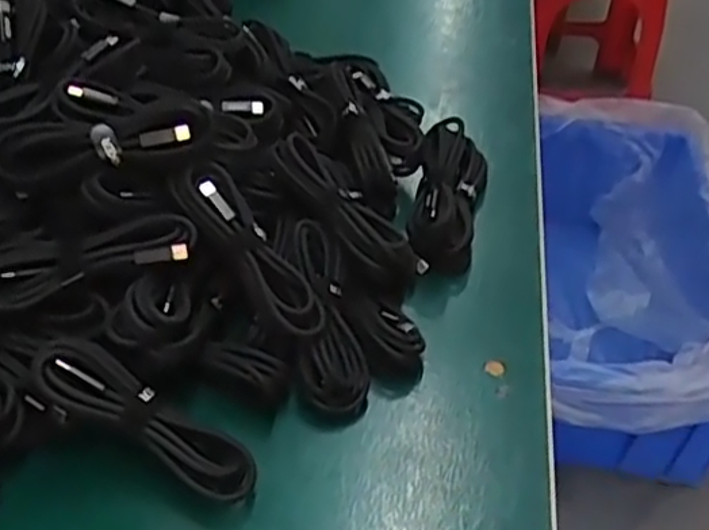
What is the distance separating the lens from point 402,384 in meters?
0.428

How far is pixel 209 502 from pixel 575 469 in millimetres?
928

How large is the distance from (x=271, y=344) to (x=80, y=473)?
11.2cm

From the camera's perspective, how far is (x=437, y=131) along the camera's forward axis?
1.760 ft

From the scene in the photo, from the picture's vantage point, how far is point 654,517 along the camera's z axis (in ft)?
3.963

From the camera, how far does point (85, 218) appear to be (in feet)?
1.390

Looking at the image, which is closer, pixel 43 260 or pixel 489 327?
pixel 43 260

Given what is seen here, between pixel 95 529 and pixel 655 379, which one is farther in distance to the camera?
pixel 655 379

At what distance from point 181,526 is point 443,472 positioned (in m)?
0.127

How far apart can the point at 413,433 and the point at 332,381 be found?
0.049m

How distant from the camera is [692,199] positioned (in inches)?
53.21

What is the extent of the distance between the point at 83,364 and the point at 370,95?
0.913ft

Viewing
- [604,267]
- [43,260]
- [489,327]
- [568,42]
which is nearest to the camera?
[43,260]

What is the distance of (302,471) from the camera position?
394 mm

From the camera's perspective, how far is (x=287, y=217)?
478 millimetres

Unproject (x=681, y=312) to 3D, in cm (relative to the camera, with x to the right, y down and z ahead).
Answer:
(50.5, 7.4, 124.2)

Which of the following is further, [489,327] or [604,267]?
[604,267]

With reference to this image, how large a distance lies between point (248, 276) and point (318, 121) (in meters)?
0.160

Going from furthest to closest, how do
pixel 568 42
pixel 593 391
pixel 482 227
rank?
1. pixel 568 42
2. pixel 593 391
3. pixel 482 227

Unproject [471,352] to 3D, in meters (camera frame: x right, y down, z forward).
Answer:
(0.065, 0.048, 0.444)

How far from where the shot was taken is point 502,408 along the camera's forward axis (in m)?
0.422

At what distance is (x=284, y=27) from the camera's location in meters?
0.779

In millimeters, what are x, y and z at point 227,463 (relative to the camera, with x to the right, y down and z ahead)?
(-59, 93, 376)
